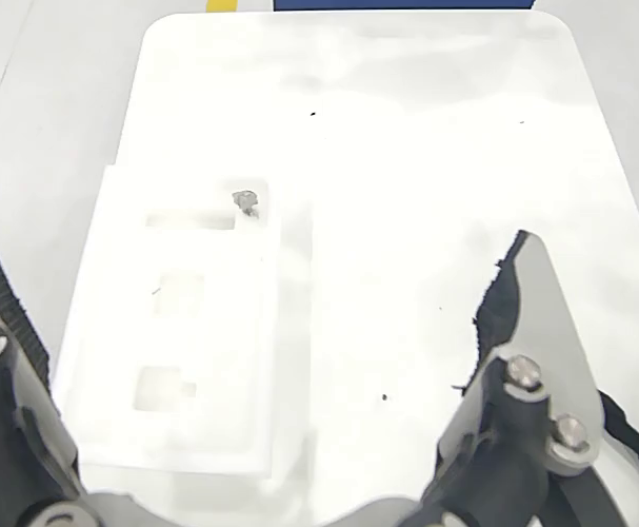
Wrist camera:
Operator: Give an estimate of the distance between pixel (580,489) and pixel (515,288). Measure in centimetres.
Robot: about 3.9 centimetres
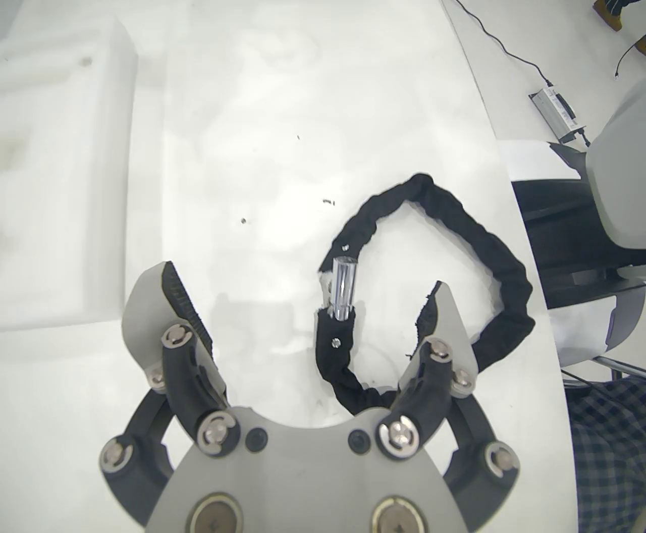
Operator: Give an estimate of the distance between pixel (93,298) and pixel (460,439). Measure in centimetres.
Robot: about 23.9 centimetres
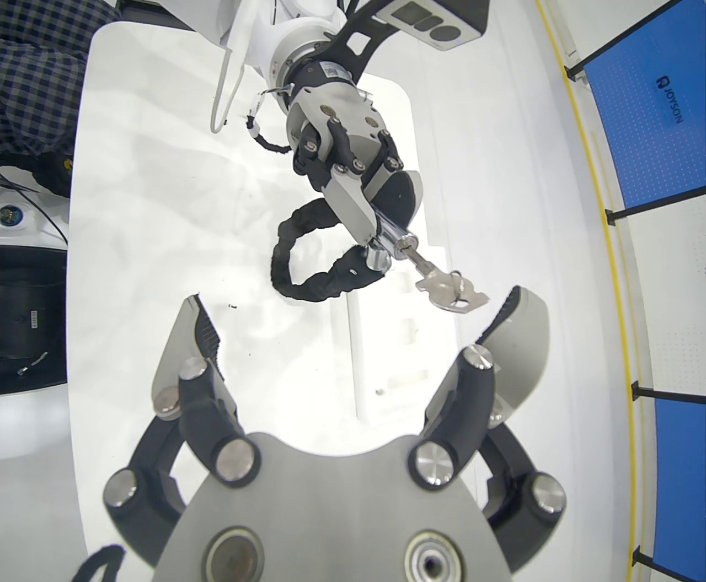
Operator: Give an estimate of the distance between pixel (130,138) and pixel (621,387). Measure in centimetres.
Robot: about 320.6 centimetres
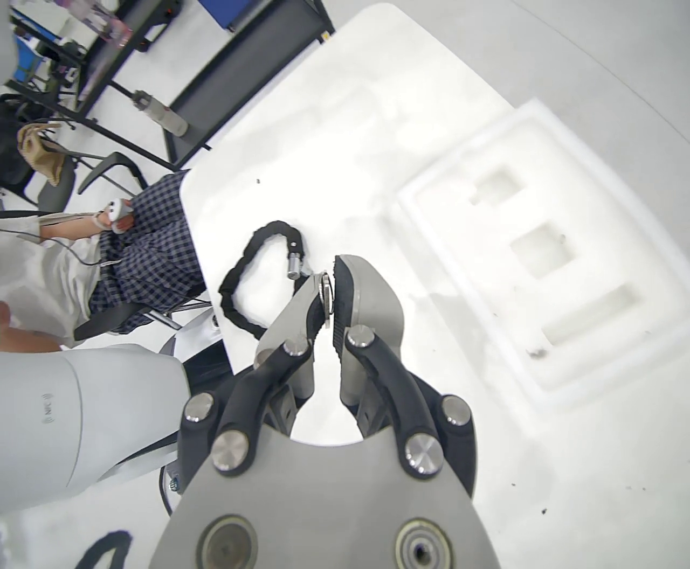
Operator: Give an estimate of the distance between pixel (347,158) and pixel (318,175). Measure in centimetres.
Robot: about 6.0 centimetres
